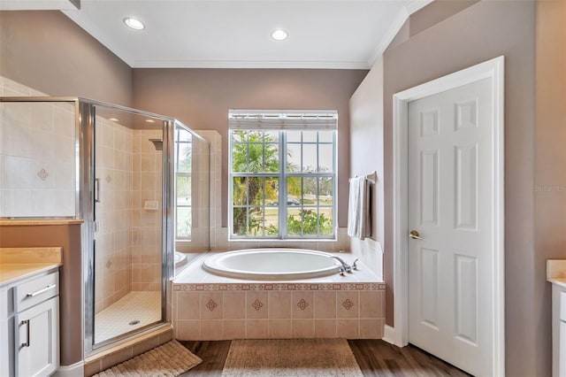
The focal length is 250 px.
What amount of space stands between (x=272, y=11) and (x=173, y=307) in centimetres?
251

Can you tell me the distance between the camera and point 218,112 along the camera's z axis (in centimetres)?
289

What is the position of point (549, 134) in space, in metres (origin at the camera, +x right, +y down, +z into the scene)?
(1.41, -0.28, 1.31)

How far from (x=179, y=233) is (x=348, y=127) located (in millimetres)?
2128

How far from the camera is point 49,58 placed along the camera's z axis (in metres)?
1.87

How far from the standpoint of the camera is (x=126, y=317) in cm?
193

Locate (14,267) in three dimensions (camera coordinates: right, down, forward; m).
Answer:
(-1.55, 0.46, 1.43)

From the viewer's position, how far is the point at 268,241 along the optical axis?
294cm

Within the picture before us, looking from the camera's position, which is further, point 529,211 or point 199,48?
point 199,48

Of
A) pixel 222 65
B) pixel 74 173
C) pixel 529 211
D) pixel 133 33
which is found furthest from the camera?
pixel 222 65

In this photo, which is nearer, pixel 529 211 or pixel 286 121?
pixel 529 211

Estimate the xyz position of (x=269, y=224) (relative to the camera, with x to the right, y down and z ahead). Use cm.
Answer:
(-17, 44, 302)

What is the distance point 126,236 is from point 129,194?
1.19 feet

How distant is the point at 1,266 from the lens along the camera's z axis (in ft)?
4.70

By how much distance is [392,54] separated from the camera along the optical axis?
1.93m

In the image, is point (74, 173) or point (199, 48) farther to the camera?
point (199, 48)

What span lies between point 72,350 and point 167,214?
1001 millimetres

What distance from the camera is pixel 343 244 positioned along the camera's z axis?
9.50 feet

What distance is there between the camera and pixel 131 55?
271 centimetres

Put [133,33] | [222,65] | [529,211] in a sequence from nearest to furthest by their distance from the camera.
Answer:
[529,211] → [133,33] → [222,65]

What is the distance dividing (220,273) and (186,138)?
49.9 inches

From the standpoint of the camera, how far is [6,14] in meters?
1.63

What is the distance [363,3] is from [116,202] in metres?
2.56
